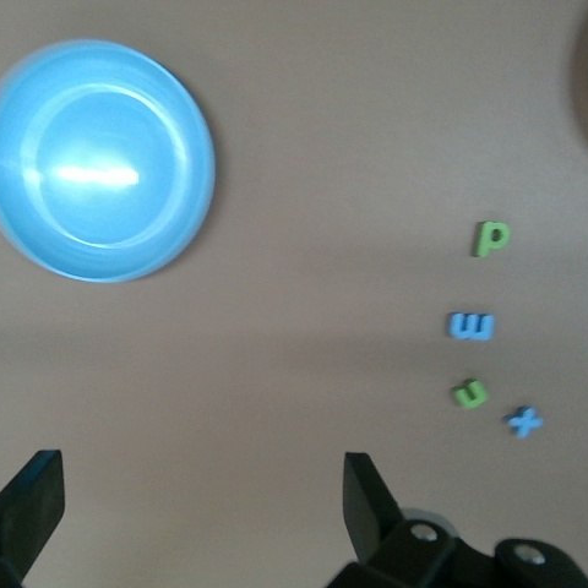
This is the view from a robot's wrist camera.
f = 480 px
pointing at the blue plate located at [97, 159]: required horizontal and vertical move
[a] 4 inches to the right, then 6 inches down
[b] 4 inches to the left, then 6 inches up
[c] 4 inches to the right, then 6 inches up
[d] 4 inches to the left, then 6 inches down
b
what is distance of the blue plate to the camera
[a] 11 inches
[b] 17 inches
b
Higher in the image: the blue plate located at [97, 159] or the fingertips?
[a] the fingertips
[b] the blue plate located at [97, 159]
b
